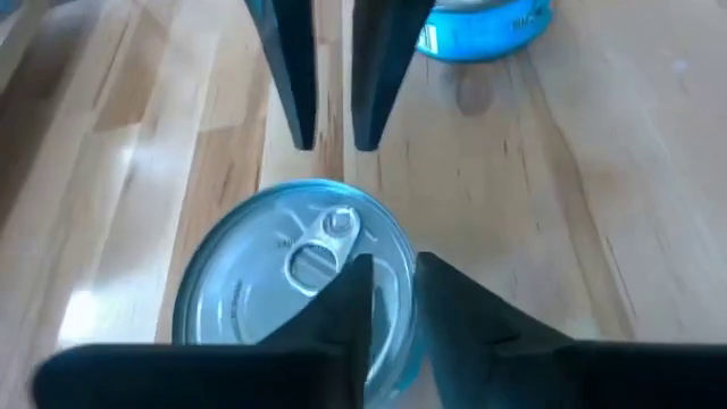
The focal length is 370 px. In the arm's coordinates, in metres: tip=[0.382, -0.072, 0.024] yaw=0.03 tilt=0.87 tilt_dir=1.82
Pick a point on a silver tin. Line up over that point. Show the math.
Silver tin: pixel (276, 249)
Going straight down, the gripper lands at: (406, 283)
Gap right in the image ≈ -0.047 m
Gap up in the image ≈ 0.015 m
Image right, in the arm's axes = (cos(yaw), sin(yaw)) = (cos(0.03), sin(0.03)) = (1.000, 0.030)
Image up, in the arm's axes = (-sin(yaw), cos(yaw)) = (-0.030, 1.000)
Move = gap right * image right + gap up * image up = -0.047 * (1.000, 0.030) + 0.015 * (-0.030, 1.000) = (-0.047, 0.014) m
Target = tip + move = (0.382, -0.072) + (-0.047, 0.014) = (0.335, -0.058) m
Distance to move = sqrt((-0.047)^2 + 0.014^2) = 0.049 m
Lined up before the move (within 0.02 m)? 0.049 >= 0.02, so no
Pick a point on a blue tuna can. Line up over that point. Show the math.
Blue tuna can: pixel (475, 30)
Going straight down, the gripper lands at: (406, 283)
Gap right in the image ≈ 0.039 m
Gap up in the image ≈ 0.120 m
Image right, in the arm's axes = (cos(yaw), sin(yaw)) = (cos(0.03), sin(0.03)) = (1.000, 0.030)
Image up, in the arm's axes = (-sin(yaw), cos(yaw)) = (-0.030, 1.000)
Move = gap right * image right + gap up * image up = 0.039 * (1.000, 0.030) + 0.120 * (-0.030, 1.000) = (0.035, 0.121) m
Target = tip + move = (0.382, -0.072) + (0.035, 0.121) = (0.417, 0.049) m
Distance to move = sqrt(0.035^2 + 0.121^2) = 0.126 m
Lined up before the move (within 0.02 m)? 0.126 >= 0.02, so no
